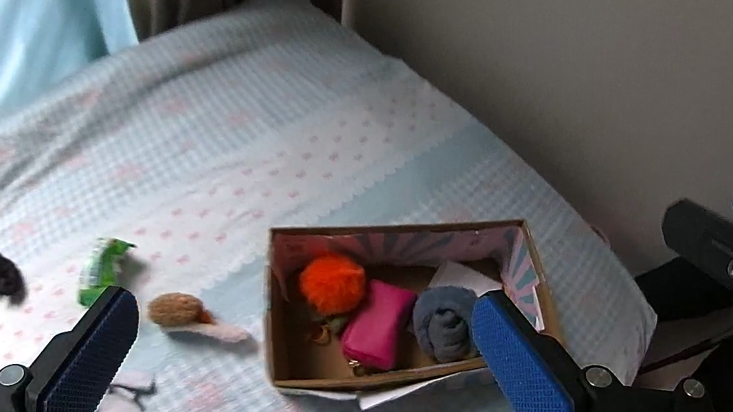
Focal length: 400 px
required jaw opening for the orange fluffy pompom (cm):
7.5
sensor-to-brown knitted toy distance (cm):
44.5
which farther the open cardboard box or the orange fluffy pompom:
orange fluffy pompom
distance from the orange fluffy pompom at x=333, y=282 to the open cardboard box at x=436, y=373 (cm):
15.7
